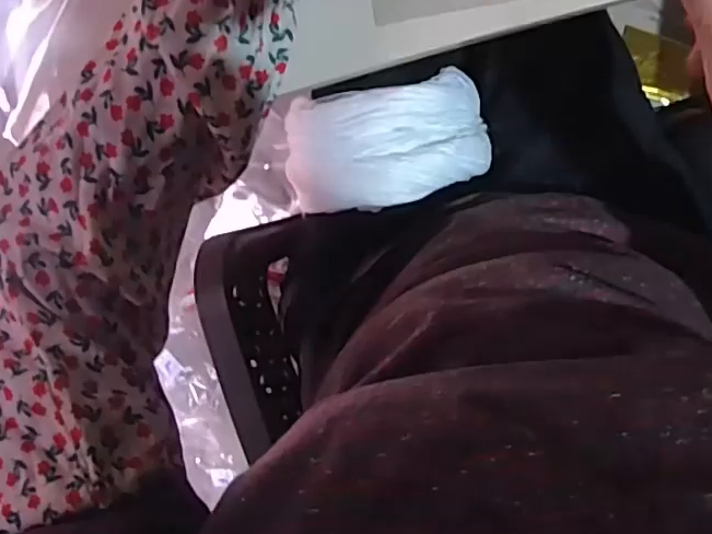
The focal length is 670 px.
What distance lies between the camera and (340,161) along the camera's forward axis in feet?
1.63

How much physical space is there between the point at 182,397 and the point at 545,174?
96.9 cm

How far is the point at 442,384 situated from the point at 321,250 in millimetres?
263

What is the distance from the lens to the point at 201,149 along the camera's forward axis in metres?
0.30

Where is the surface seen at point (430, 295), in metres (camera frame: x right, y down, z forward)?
(0.043, 0.017, 0.396)

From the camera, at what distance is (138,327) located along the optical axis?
313mm

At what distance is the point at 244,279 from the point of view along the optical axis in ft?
1.75

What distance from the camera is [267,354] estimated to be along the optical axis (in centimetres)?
53.9

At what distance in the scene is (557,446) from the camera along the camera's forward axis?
25.7 centimetres

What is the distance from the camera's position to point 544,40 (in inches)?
18.98

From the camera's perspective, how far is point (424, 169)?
500 millimetres

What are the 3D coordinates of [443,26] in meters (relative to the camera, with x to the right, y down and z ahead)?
(0.042, -0.118, 0.315)

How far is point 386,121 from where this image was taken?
0.49 m

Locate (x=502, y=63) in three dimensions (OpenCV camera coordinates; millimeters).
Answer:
(114, -160, 501)
